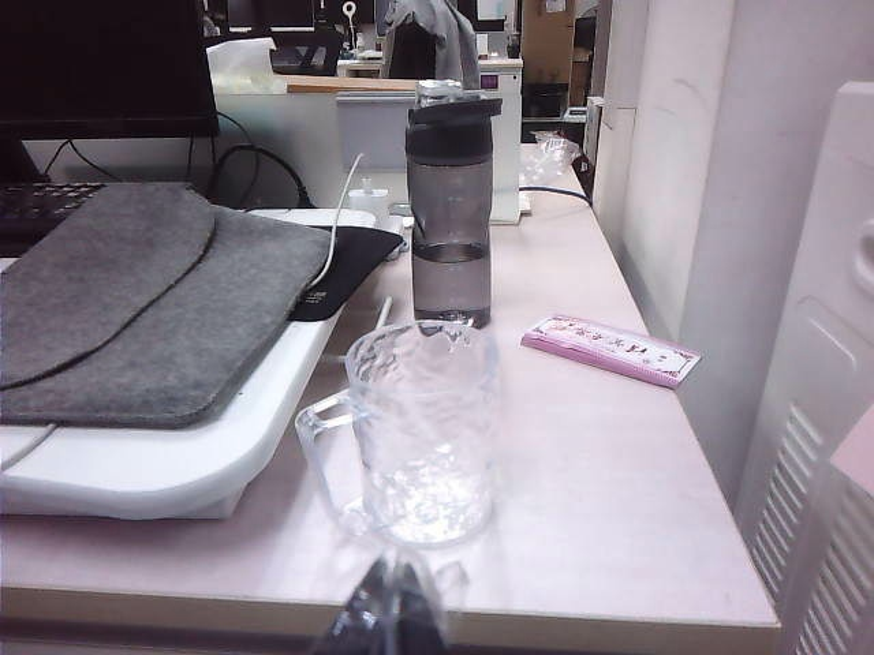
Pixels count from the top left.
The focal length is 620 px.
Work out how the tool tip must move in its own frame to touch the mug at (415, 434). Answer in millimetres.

The hand-frame displacement from the fingertips to the mug at (415, 434) is 8 mm to the left, 109 mm down and 171 mm forward.

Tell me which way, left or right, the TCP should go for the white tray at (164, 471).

Going by the photo, left.

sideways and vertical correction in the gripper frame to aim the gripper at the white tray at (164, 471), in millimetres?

It's 127 mm to the left and 123 mm down.

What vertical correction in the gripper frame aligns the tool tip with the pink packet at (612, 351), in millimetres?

It's 174 mm down in the gripper's frame.

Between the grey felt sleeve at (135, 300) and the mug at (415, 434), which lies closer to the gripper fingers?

closer: the mug

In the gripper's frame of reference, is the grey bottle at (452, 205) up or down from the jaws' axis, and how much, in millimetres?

The gripper should go 74 mm down.

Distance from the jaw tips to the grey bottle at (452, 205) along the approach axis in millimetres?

Roughly 417 mm.

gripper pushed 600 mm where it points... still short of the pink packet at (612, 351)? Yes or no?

no

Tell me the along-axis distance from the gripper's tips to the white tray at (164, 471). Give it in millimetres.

160 mm forward.

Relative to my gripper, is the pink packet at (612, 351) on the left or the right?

It's right for the pink packet at (612, 351).

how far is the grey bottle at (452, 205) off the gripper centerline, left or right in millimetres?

It comes to 8 mm to the right.

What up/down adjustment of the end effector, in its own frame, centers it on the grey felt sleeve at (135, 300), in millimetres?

You'd move 113 mm down.

